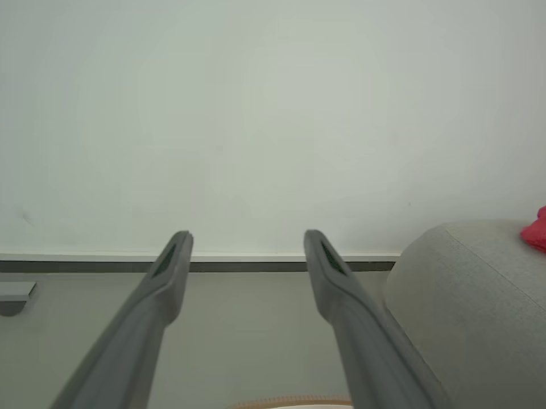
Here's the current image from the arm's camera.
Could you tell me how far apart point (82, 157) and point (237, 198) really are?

37.4 cm.

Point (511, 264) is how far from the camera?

48.5 cm.

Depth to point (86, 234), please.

66.5 cm.

